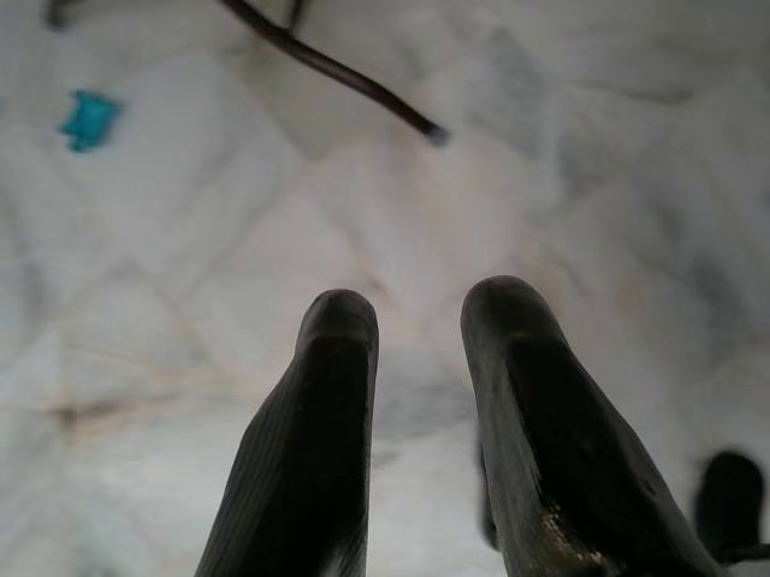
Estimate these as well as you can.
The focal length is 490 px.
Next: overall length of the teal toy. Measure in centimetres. 9.7 centimetres
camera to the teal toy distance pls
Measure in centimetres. 76.3 centimetres
